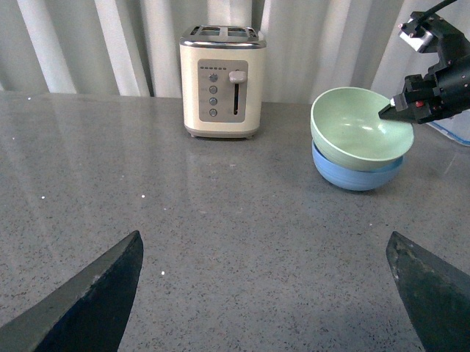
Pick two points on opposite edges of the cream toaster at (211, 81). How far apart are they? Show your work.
Real size ≈ 14.1 cm
Endpoints: (182, 81), (262, 81)
Apparent size = 262 − 182 = 80 px
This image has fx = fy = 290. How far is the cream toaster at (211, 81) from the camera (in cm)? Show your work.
Depth = focal length × real size / apparent size = 290 × 14.1 / 80 = 51.1 cm
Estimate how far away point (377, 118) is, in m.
0.455
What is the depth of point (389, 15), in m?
0.678
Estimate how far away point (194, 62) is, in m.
0.490
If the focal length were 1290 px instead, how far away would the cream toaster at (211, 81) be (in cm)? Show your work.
Depth = focal length × real size / apparent size = 1290 × 14.1 / 80 = 227.4 cm
